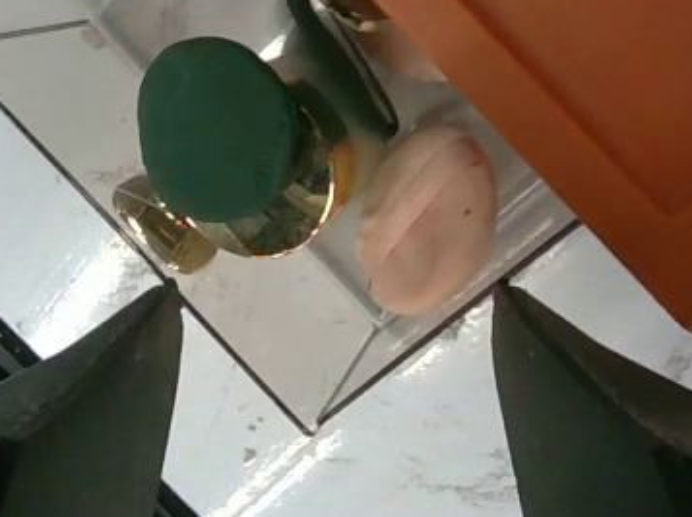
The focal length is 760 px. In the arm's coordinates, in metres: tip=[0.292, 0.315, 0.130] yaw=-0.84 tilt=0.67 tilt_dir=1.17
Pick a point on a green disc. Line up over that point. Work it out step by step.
Green disc: at (218, 115)
Going straight down, the gripper lands at: (425, 203)
Gap right in the picture ~ -0.052 m
Gap up in the picture ~ 0.027 m
Picture right, in the arm's axes = (cos(yaw), sin(yaw)) = (cos(-0.84), sin(-0.84)) = (0.667, -0.745)
Picture up, in the arm's axes = (-sin(yaw), cos(yaw)) = (0.745, 0.667)
Move = gap right * picture right + gap up * picture up = -0.052 * (0.667, -0.745) + 0.027 * (0.745, 0.667) = (-0.015, 0.057) m
Target = tip + move = (0.292, 0.315) + (-0.015, 0.057) = (0.277, 0.372) m
Length of the move = sqrt((-0.015)**2 + 0.057**2) = 0.059 m
Already lined up (within 0.02 m)? 0.059 >= 0.02, so no
